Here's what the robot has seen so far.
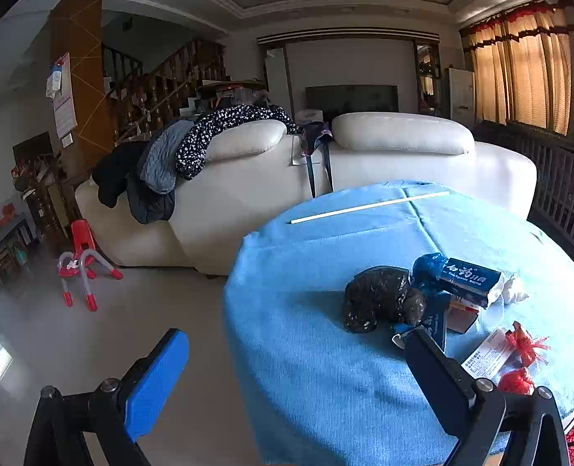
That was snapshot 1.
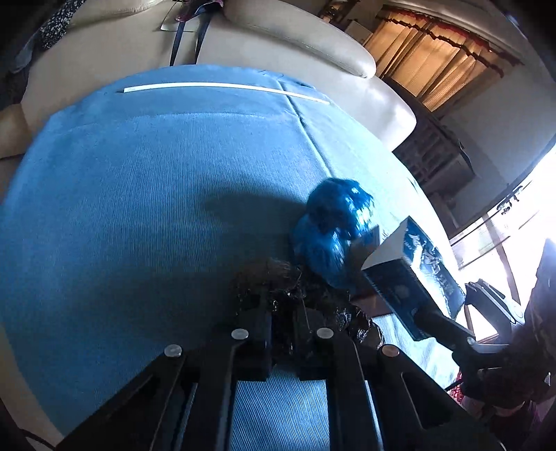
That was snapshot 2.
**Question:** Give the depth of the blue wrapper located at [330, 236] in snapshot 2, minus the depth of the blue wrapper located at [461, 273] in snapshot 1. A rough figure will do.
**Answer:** -10 centimeters

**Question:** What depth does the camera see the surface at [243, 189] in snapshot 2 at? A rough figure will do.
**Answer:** approx. 22 centimeters

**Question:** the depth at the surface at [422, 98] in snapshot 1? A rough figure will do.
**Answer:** approx. 379 centimeters

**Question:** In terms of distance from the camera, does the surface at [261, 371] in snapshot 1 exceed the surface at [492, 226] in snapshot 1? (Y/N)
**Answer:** N

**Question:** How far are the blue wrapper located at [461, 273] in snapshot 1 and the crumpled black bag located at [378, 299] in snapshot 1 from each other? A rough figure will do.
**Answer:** approx. 12 centimeters

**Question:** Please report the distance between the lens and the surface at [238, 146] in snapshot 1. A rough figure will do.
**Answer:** approx. 91 centimeters

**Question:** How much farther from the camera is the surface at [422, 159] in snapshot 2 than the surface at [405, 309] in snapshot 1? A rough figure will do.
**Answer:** 130 centimeters

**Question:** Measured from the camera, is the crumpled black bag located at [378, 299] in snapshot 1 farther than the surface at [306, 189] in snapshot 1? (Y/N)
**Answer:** N

